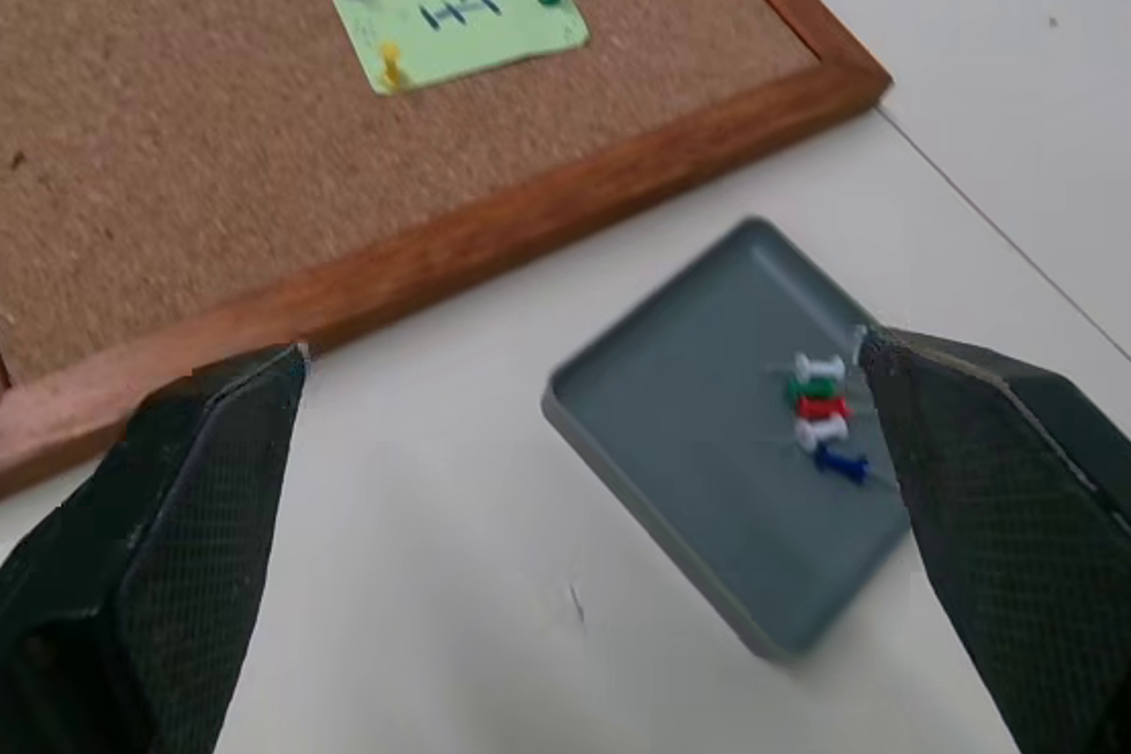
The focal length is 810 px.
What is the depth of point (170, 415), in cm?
7.4
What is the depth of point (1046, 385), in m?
0.073
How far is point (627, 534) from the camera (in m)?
0.198
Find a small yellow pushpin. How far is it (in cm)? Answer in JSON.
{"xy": [388, 52], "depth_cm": 24.6}
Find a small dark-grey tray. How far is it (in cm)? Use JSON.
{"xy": [670, 405], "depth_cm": 21.0}
